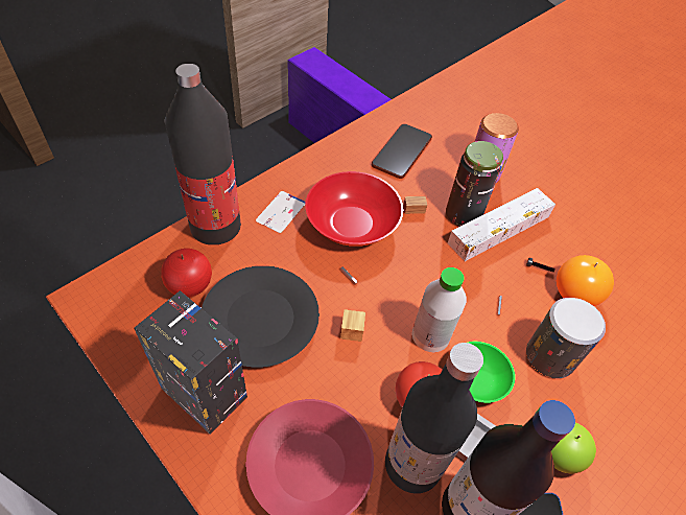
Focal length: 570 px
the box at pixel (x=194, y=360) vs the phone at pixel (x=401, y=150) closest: the box
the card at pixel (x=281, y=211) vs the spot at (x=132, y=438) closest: the card at pixel (x=281, y=211)
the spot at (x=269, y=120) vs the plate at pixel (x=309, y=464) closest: the plate at pixel (x=309, y=464)
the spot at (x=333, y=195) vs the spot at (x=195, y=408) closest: the spot at (x=195, y=408)
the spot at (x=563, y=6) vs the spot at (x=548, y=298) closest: the spot at (x=548, y=298)
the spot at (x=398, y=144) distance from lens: 112.6 centimetres
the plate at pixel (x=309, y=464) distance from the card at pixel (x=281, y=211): 44.7 centimetres
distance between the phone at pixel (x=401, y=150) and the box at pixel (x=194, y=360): 64.0 centimetres
